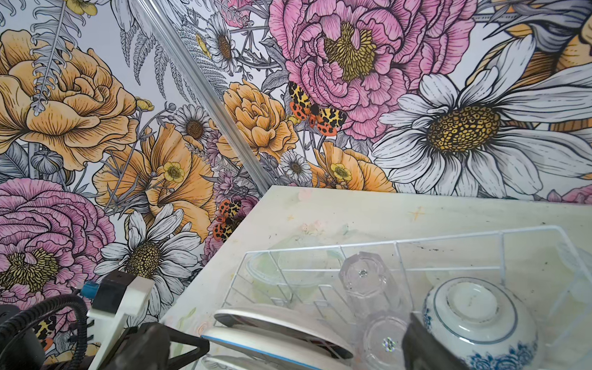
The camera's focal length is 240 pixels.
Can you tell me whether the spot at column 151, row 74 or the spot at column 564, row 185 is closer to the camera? spot at column 564, row 185
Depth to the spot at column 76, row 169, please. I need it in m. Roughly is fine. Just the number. 0.55
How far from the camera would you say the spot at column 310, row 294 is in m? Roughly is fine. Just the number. 0.47
